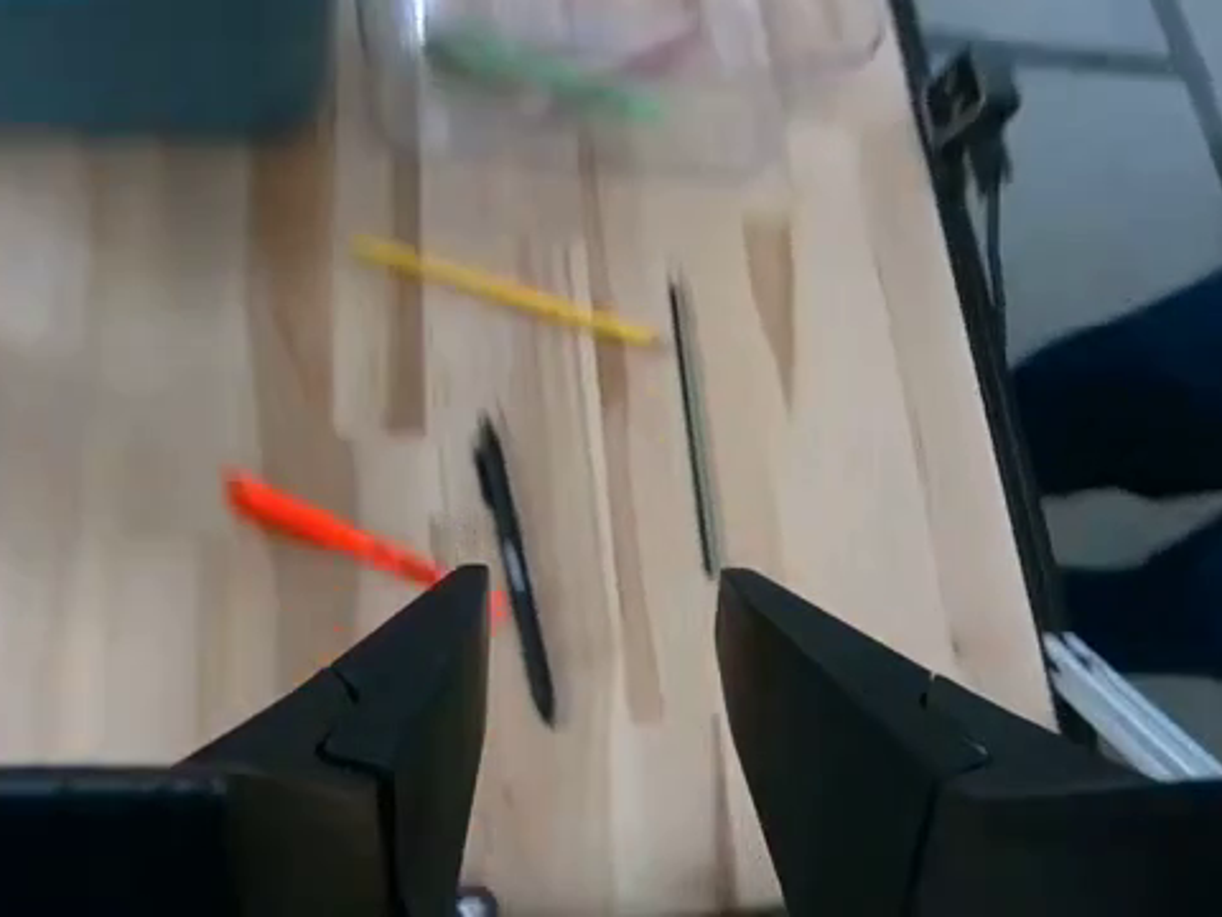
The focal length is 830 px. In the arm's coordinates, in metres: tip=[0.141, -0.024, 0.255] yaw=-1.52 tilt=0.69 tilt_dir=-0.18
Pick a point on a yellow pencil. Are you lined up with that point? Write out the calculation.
Yellow pencil: pixel (388, 253)
Where the gripper would land if it went straight down: (454, 705)
Gap right in the picture ≈ -0.041 m
Gap up in the picture ≈ 0.220 m
Picture right, in the arm's axes = (cos(yaw), sin(yaw)) = (cos(-1.52), sin(-1.52)) = (0.051, -0.999)
Picture up, in the arm's axes = (-sin(yaw), cos(yaw)) = (0.999, 0.051)
Move = gap right × picture right + gap up × picture up = -0.041 × (0.051, -0.999) + 0.220 × (0.999, 0.051) = (0.218, 0.052) m
Target = tip + move = (0.141, -0.024) + (0.218, 0.052) = (0.359, 0.028) m
Distance to move = √(0.218² + 0.052²) = 0.224 m
Lined up (within 0.02 m)? 0.224 ≥ 0.02, so no
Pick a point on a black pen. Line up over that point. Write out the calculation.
Black pen: pixel (490, 449)
Where the gripper would land if it went straight down: (454, 705)
Gap right in the picture ≈ 0.013 m
Gap up in the picture ≈ 0.118 m
Picture right, in the arm's axes = (cos(yaw), sin(yaw)) = (cos(-1.52), sin(-1.52)) = (0.051, -0.999)
Picture up, in the arm's axes = (-sin(yaw), cos(yaw)) = (0.999, 0.051)
Move = gap right × picture right + gap up × picture up = 0.013 × (0.051, -0.999) + 0.118 × (0.999, 0.051) = (0.119, -0.007) m
Target = tip + move = (0.141, -0.024) + (0.119, -0.007) = (0.260, -0.031) m
Distance to move = √(0.119² + (-0.007)²) = 0.119 m
Already lined up (within 0.02 m)? 0.119 ≥ 0.02, so no
